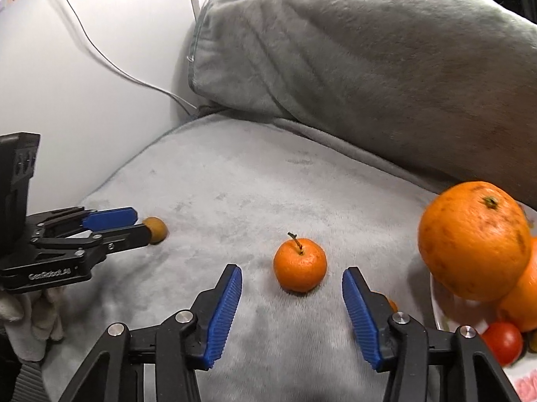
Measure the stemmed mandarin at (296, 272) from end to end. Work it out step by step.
Physical size ≈ 3.8 cm
Endpoints: (289, 291), (310, 239)
Apparent size = √((310 − 289)² + (291 − 239)²) = 56 px
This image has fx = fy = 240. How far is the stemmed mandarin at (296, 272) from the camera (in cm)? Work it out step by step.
Distance from the camera = focal length × physical size / apparent size = 240 × 3.8 / 56 = 16.3 cm
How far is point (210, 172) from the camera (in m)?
0.270
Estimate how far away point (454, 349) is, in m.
0.058
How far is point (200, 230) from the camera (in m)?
0.213
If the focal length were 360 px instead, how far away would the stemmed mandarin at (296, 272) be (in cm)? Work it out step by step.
Distance from the camera = focal length × physical size / apparent size = 360 × 3.8 / 56 = 24.4 cm
